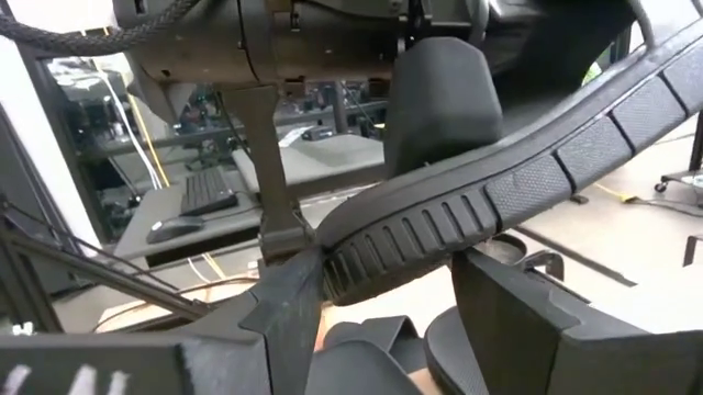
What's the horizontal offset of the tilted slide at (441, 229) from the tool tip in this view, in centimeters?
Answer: Right by 1.2 cm
